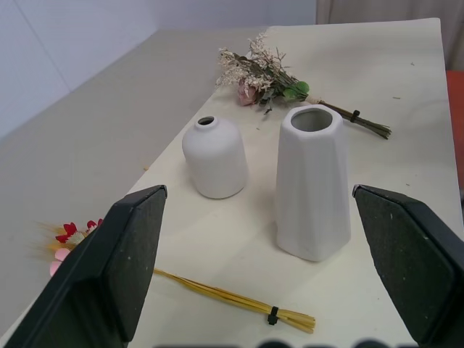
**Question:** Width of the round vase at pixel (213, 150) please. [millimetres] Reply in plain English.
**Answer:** Side to side, the width of the round vase at pixel (213, 150) is about 61 mm.

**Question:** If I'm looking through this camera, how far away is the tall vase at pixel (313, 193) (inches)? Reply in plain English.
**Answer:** The tall vase at pixel (313, 193) appears at a camera distance of 8.3 in.

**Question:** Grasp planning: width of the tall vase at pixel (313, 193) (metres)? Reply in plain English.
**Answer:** In reality, the tall vase at pixel (313, 193) is 0.052 m wide.

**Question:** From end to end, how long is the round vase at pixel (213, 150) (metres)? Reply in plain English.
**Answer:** The physical length of the round vase at pixel (213, 150) comes to roughly 0.089 m.

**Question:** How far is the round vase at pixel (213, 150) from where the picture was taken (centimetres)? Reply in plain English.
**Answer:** The camera is separated from the round vase at pixel (213, 150) by 27.6 cm.

